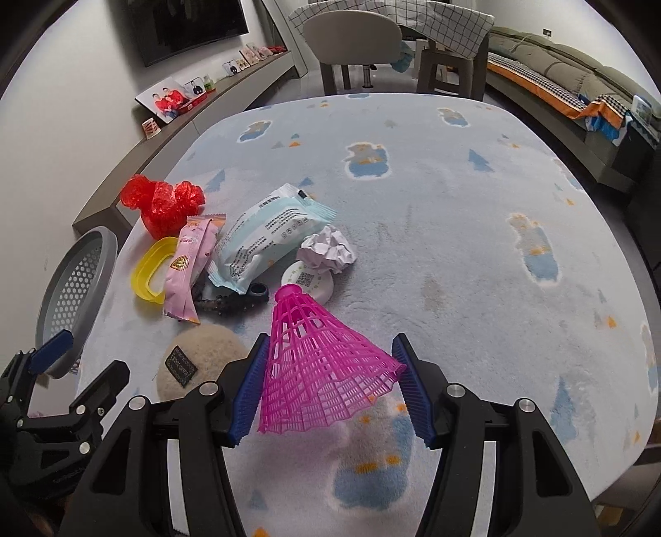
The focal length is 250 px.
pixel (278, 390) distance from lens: 4.1 inches
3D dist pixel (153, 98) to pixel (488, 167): 52.1 inches
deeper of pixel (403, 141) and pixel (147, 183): Pixel (403, 141)
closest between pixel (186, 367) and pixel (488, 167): Pixel (186, 367)
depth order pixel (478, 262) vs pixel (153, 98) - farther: Pixel (153, 98)
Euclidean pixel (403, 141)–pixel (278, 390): 13.1 inches
